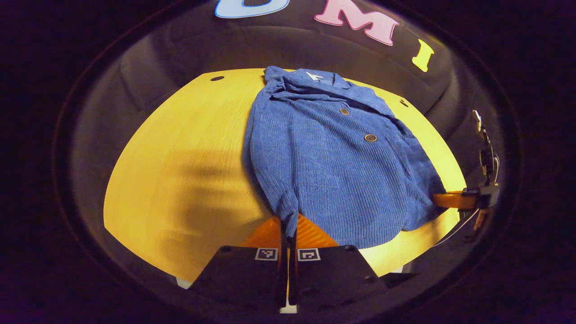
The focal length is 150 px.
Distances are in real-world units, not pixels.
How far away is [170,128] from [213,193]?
0.710 feet

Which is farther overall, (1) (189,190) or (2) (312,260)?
(1) (189,190)

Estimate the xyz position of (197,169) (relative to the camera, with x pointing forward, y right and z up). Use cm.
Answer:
(17.7, -12.9, -0.7)

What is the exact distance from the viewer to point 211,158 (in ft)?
0.626

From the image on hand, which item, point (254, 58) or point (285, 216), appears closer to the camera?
point (285, 216)

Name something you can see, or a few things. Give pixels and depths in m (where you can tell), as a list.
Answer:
- yellow wooden table (180, 171): 0.172 m
- blue corduroy jacket (333, 166)

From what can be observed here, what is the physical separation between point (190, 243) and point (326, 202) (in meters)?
0.177

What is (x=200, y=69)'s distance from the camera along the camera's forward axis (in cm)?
40.5

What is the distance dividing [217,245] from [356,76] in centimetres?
76.4

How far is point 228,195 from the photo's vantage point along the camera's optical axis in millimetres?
162

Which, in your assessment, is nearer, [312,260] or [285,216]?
[312,260]

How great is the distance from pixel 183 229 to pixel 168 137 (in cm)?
20.4

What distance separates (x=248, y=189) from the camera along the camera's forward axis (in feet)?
0.556

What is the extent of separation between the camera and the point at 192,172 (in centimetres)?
17.4

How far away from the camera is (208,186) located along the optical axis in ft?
0.541

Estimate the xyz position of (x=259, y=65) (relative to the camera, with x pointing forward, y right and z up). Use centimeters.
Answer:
(44.3, -11.5, 46.6)

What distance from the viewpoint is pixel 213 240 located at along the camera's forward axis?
0.126m

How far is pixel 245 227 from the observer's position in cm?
14.1
